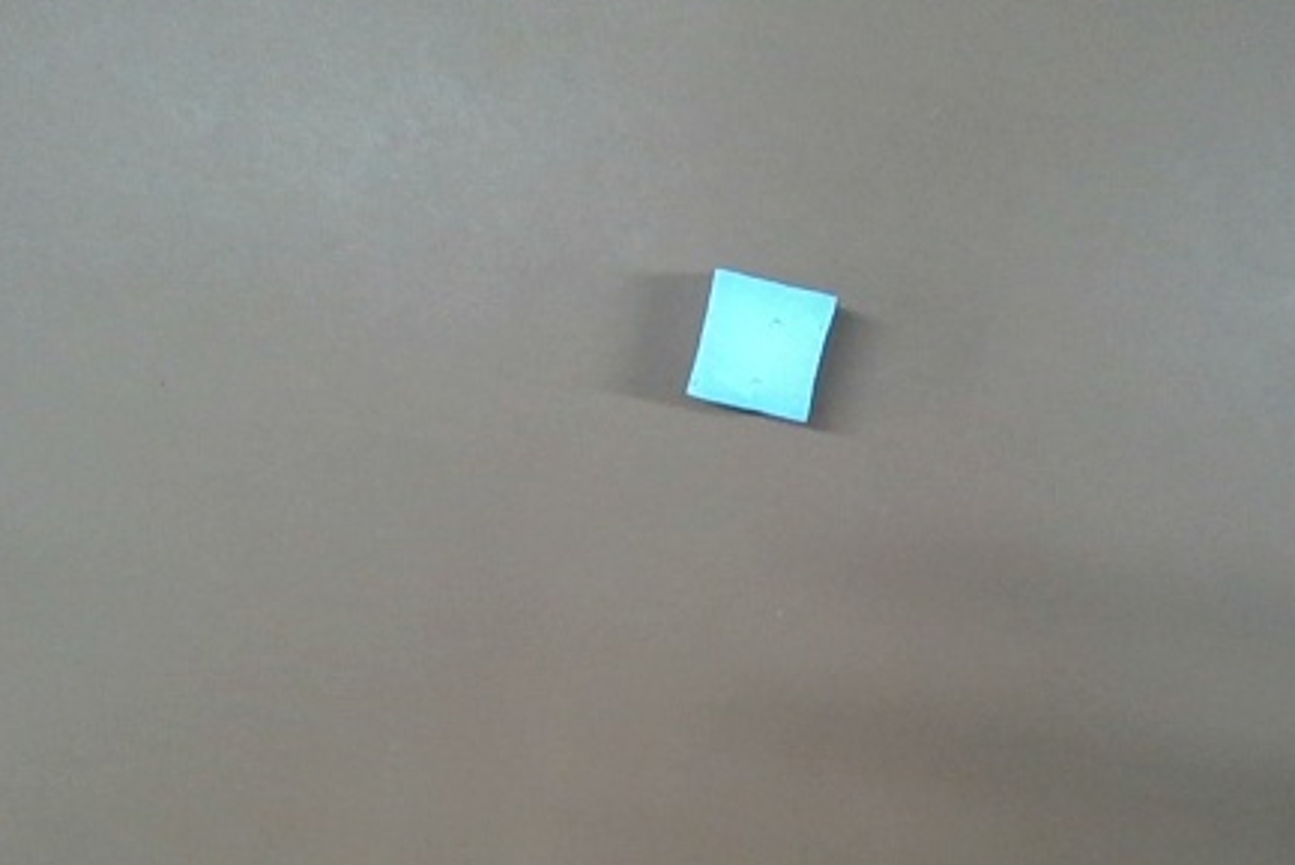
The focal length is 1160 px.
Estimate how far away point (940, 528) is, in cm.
63.5
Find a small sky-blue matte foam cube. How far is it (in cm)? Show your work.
Location: (761, 351)
Edge pixels: (747, 407), (777, 282)
Apparent span = sqrt((777 - 747)**2 + (407 - 282)**2) = 129 px
Physical span ~ 6.1 cm
Distance = focal length * physical span / apparent span = 1160 * 6.1 / 129 = 54.9 cm
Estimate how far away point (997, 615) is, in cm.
64.5
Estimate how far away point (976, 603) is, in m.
0.644
